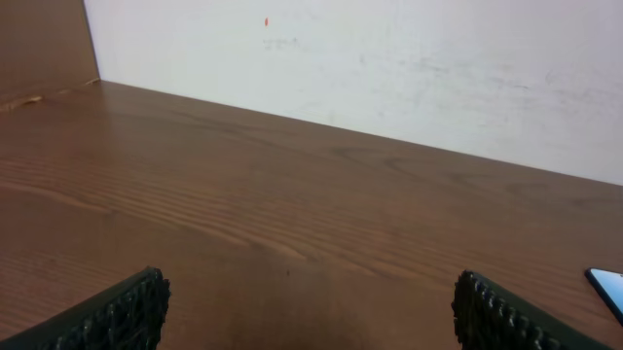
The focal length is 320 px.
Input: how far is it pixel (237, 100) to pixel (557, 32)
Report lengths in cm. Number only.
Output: 55.3
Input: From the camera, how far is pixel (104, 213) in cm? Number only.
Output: 33.4
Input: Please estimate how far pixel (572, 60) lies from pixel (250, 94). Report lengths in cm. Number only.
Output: 55.0
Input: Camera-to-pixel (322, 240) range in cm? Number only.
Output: 34.8
